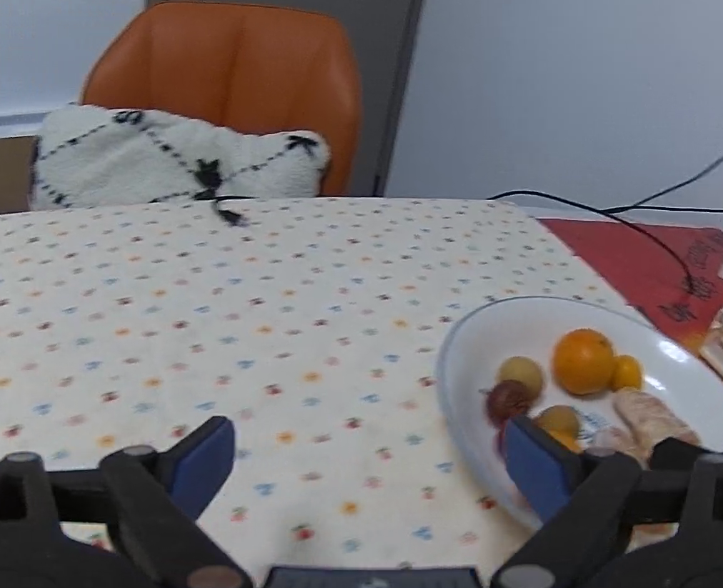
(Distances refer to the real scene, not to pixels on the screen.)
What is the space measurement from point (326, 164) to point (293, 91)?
154 mm

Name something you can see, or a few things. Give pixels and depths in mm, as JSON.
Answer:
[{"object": "white cushion", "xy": [171, 165], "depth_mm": 750}, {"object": "orange chair", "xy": [228, 86], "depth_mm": 860}, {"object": "plate", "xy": [464, 365], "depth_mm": 285}]

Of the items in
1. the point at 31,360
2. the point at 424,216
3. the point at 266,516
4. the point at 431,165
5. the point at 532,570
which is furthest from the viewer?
the point at 431,165

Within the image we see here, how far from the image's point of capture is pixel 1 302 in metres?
0.300

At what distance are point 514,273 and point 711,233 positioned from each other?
509 mm

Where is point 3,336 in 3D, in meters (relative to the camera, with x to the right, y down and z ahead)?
(-0.222, 0.026, 0.275)

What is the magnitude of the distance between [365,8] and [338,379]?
1606 mm

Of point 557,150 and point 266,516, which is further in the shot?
point 557,150

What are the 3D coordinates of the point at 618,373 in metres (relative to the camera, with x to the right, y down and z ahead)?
(0.164, 0.051, 0.310)

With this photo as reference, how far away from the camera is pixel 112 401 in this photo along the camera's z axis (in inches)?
10.04

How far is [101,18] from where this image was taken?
4.223 ft

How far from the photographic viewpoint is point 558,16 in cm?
108.5

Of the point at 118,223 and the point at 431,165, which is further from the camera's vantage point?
the point at 431,165

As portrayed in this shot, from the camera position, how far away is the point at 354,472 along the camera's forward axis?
248mm

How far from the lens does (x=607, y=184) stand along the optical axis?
1037 mm

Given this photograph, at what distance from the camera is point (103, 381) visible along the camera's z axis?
0.266 meters

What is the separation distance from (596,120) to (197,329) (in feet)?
3.371

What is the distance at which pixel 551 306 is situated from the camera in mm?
338
